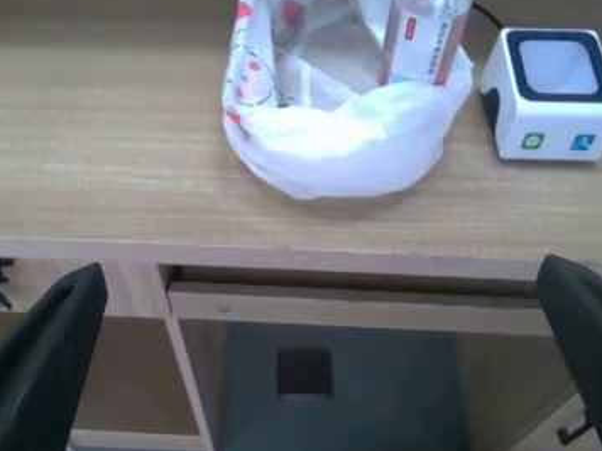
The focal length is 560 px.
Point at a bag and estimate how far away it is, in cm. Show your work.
Position in the image: (337, 137)
Endpoints: (224, 93), (467, 93)
Span in pixels = 467 - 224 = 243 px
Real span ≈ 19.9 cm
Distance from the camera = focal length · real span / span in pixels = 560 · 19.9 / 243 = 45.9 cm
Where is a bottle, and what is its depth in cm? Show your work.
Position in the image: (420, 41)
Endpoints: (386, 32), (460, 39)
Span in pixels = √((460 - 386)² + (39 - 32)²) = 74 px
Real span ≈ 5.4 cm
Distance from the camera = focal length · real span / span in pixels = 560 · 5.4 / 74 = 40.9 cm
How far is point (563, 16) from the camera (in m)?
0.660
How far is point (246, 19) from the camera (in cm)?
51.8
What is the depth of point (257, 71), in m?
0.512
